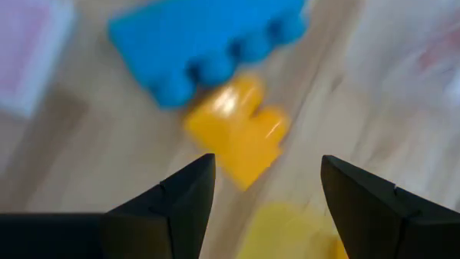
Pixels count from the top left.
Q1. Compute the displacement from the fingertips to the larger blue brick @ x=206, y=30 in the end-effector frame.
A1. Left: 3.5 centimeters / up: 5.5 centimeters / forward: 6.7 centimeters.

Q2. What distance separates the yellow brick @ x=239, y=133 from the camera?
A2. 16.7 centimeters.

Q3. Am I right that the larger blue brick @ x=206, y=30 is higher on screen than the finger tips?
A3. Yes.

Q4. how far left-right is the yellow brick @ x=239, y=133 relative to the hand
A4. Left: 1.5 centimeters.

